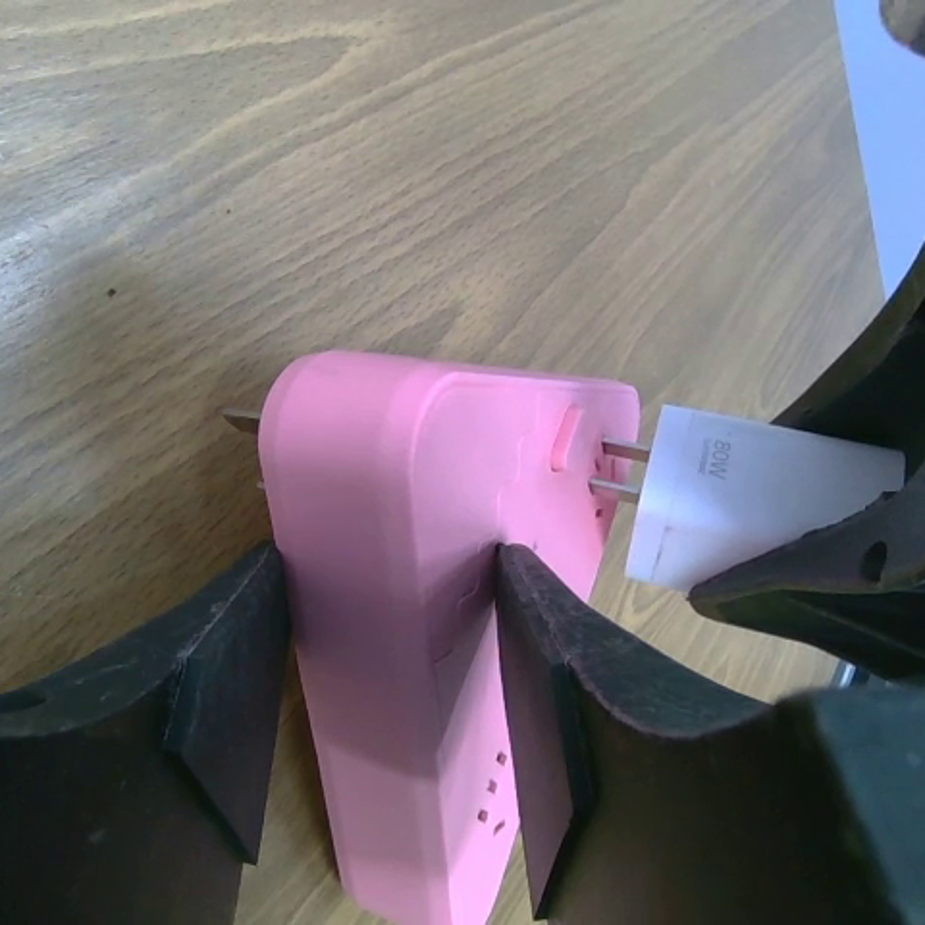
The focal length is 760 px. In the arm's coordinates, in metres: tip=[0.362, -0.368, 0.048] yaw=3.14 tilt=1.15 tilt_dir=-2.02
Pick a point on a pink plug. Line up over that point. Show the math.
Pink plug: at (407, 467)
Going straight down, the gripper lands at: (394, 555)
Error right in the picture: about -0.021 m
Error up in the picture: about 0.014 m
Picture right, in the arm's axes = (cos(yaw), sin(yaw)) = (cos(3.14), sin(3.14)) = (-1.000, 0.002)
Picture up, in the arm's axes = (-sin(yaw), cos(yaw)) = (-0.002, -1.000)
Move = error right * picture right + error up * picture up = -0.021 * (-1.000, 0.002) + 0.014 * (-0.002, -1.000) = (0.021, -0.014) m
New position = tip + move = (0.362, -0.368) + (0.021, -0.014) = (0.383, -0.382) m
Length of the move = sqrt(0.021^2 + (-0.014)^2) = 0.025 m
Lined up before the move (within 0.02 m)? 0.025 >= 0.02, so no
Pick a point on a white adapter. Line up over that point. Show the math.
White adapter: at (737, 486)
Going straight down, the gripper lands at: (394, 555)
Error right in the picture: about 0.070 m
Error up in the picture: about 0.014 m
Picture right, in the arm's axes = (cos(yaw), sin(yaw)) = (cos(3.14), sin(3.14)) = (-1.000, 0.002)
Picture up, in the arm's axes = (-sin(yaw), cos(yaw)) = (-0.002, -1.000)
Move = error right * picture right + error up * picture up = 0.070 * (-1.000, 0.002) + 0.014 * (-0.002, -1.000) = (-0.070, -0.014) m
New position = tip + move = (0.362, -0.368) + (-0.070, -0.014) = (0.292, -0.382) m
Length of the move = sqrt((-0.070)^2 + (-0.014)^2) = 0.071 m
Lined up before the move (within 0.02 m)? 0.071 >= 0.02, so no
